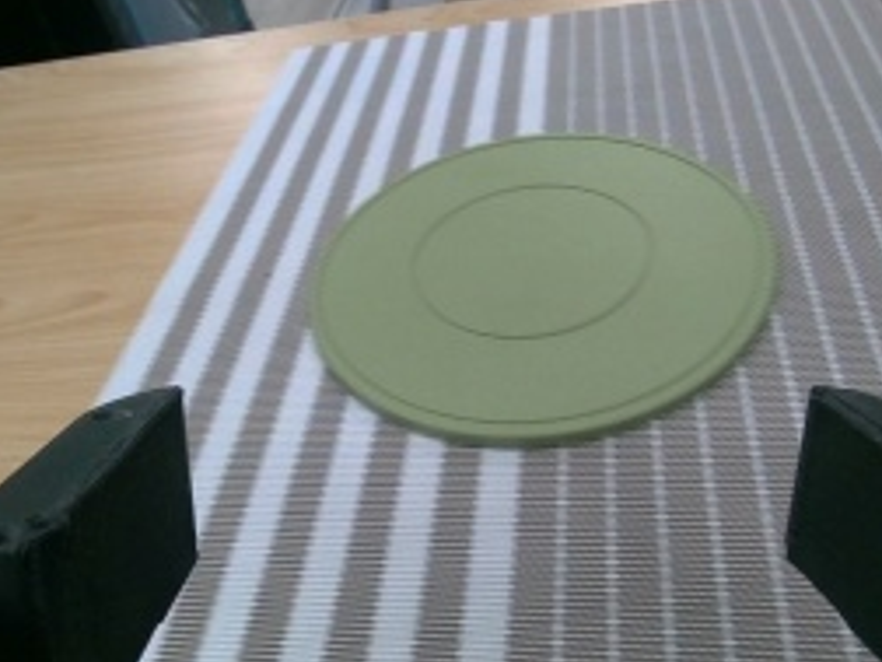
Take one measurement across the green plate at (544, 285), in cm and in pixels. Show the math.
Real span ≈ 15.5 cm
Opposite edges: (316, 290), (775, 290)
Span in pixels = 775 − 316 = 459 px
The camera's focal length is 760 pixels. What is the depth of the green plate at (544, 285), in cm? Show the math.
Depth = focal length × real span ÷ span in pixels = 760 × 15.5 ÷ 459 = 25.7 cm
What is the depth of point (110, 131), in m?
0.417
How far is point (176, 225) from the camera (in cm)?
33.7
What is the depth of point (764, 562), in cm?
18.3
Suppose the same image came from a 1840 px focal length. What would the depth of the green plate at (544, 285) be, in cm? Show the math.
Depth = focal length × real span ÷ span in pixels = 1840 × 15.5 ÷ 459 = 62.1 cm
